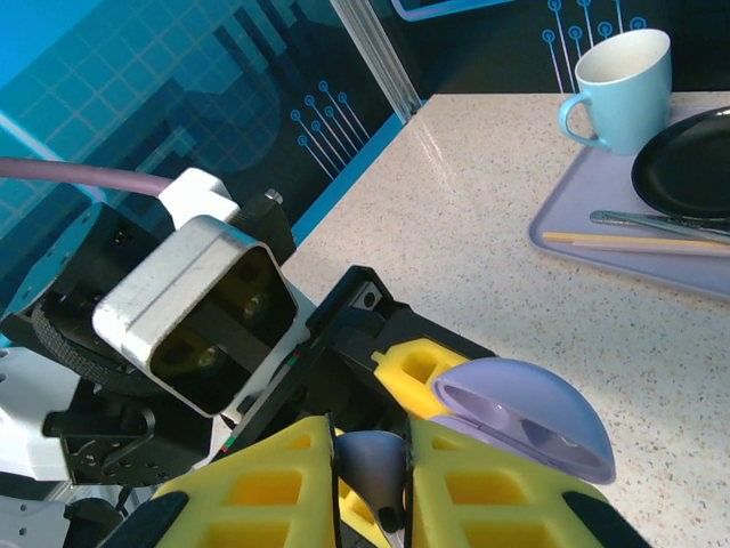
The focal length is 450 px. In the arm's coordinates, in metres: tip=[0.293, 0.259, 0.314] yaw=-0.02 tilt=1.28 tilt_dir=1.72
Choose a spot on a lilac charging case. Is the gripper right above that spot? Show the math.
Lilac charging case: at (508, 404)
Going straight down, the gripper lands at: (373, 444)
Offset right in the picture ≈ 0.025 m
Offset up in the picture ≈ 0.012 m
Picture right, in the arm's axes = (cos(yaw), sin(yaw)) = (cos(-0.02), sin(-0.02)) = (1.000, -0.020)
Picture up, in the arm's axes = (-sin(yaw), cos(yaw)) = (0.020, 1.000)
Move = offset right · picture right + offset up · picture up = 0.025 · (1.000, -0.020) + 0.012 · (0.020, 1.000) = (0.025, 0.011) m
Target = tip + move = (0.293, 0.259) + (0.025, 0.011) = (0.318, 0.270) m
Length of the move = √(0.025² + 0.011²) = 0.027 m
Lined up (within 0.02 m)? 0.027 ≥ 0.02, so no
